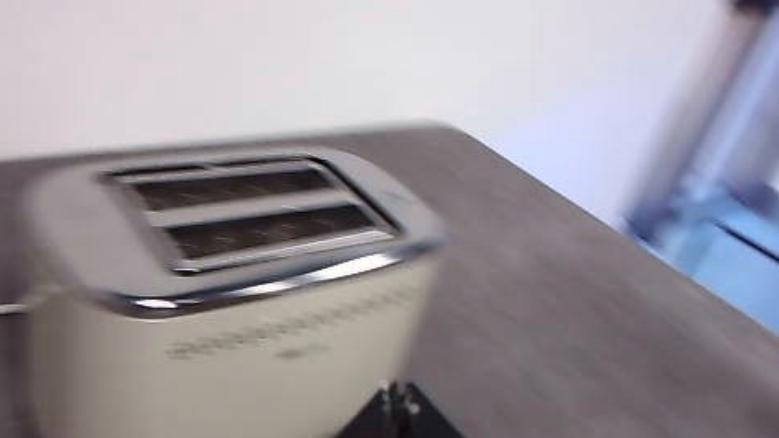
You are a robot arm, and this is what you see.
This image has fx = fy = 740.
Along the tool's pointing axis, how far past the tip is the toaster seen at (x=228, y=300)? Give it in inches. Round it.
10in

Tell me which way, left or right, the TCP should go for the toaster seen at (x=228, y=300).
left

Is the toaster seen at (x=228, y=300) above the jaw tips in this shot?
yes

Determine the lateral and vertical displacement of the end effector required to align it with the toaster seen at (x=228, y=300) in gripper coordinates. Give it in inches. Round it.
left by 4in; down by 3in

